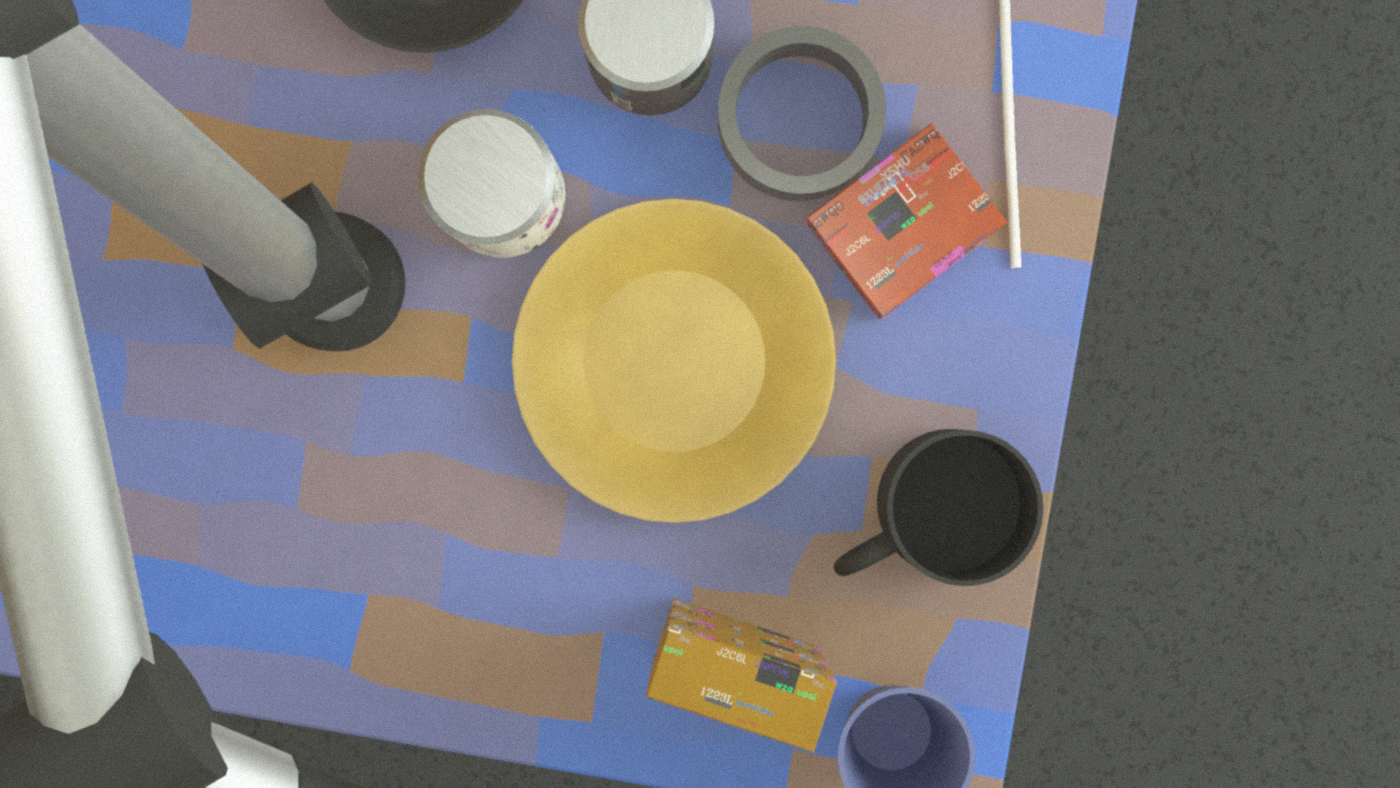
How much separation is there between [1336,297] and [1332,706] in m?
0.361

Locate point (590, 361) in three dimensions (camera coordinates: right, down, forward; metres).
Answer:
(-0.064, -0.019, 1.321)

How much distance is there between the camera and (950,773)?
49.31 inches

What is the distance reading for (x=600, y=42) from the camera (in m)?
1.217

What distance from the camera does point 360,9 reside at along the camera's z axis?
4.302ft

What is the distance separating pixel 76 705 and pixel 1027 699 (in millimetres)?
1304

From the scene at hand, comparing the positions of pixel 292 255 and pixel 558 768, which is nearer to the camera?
pixel 292 255

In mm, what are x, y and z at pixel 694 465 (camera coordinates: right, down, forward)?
(-3, 42, 1317)

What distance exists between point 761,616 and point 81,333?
0.626 meters

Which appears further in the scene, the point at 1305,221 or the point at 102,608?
the point at 1305,221

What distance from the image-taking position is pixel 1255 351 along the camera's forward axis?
198.4 centimetres

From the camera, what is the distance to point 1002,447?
4.147 feet

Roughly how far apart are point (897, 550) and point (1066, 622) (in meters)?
0.760

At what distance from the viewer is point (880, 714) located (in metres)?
1.320

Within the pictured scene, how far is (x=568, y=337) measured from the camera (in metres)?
1.317

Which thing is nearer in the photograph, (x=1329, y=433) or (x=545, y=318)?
(x=545, y=318)

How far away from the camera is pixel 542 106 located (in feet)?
4.352
